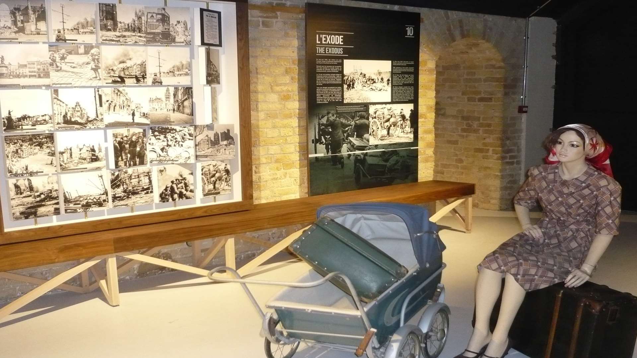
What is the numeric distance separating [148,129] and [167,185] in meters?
0.49

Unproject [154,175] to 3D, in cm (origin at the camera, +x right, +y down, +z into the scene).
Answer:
(-133, -3, 485)

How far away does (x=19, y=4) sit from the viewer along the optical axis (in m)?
4.11

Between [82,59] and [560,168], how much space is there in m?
3.39

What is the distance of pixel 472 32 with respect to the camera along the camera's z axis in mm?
6926

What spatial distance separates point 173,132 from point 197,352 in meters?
1.90

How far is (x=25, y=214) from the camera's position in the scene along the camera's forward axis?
4.33 m

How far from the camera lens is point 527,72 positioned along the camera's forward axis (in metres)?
7.59

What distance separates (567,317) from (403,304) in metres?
0.89

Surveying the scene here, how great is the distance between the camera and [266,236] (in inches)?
230

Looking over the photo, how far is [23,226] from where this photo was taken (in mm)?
4359

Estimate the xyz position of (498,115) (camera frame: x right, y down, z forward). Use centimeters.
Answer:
(226, -79, 751)

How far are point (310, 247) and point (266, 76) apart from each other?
262cm

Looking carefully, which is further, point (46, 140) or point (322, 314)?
point (46, 140)

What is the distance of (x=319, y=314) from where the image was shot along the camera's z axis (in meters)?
3.01

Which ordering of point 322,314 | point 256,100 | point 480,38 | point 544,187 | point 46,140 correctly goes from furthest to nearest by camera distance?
point 480,38, point 256,100, point 46,140, point 544,187, point 322,314

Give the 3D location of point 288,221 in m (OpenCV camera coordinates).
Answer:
(-0.25, 0.36, 5.12)

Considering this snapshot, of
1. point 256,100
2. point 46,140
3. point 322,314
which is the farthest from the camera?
point 256,100

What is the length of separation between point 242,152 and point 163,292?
1.33m

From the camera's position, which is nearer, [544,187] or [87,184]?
[544,187]

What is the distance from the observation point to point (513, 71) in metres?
7.45

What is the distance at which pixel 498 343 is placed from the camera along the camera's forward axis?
11.0 ft

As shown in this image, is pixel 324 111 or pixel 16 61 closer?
pixel 16 61
